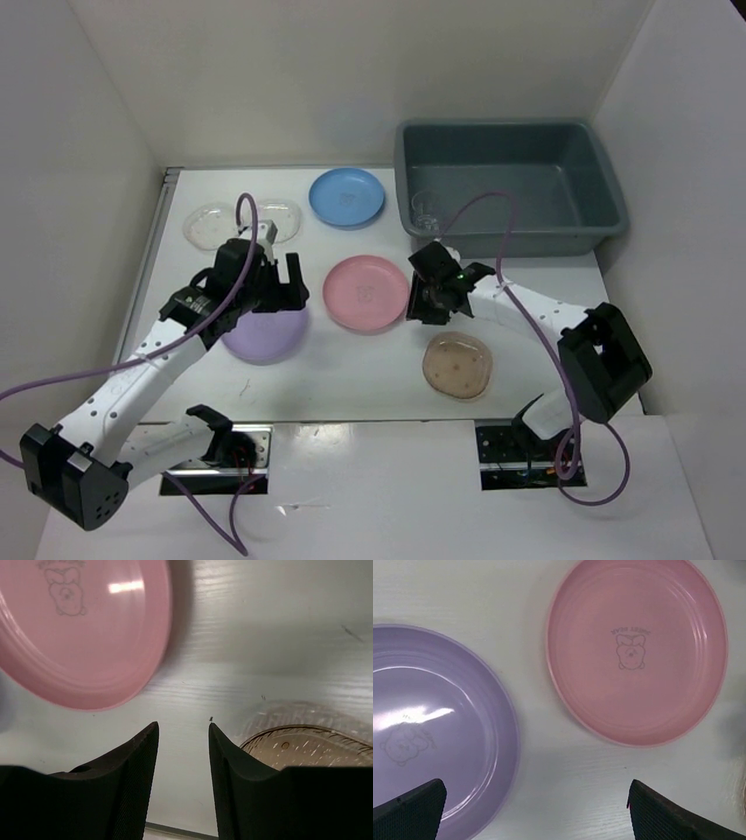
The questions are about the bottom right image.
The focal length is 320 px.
Lateral shift needed to align the end effector with the pink plate at (638, 642)? A rough figure will do.
Right: 4 in
gripper pushed 7.6 in where it points... still short of the lavender plate at (393, 729)?
Nope
Does the lavender plate at (393, 729) appear on the left or right relative to the tool tip?
Left
The pink plate at (638, 642) — how far ahead of the fingertips along the approach axis? A rough figure will do.
9 in
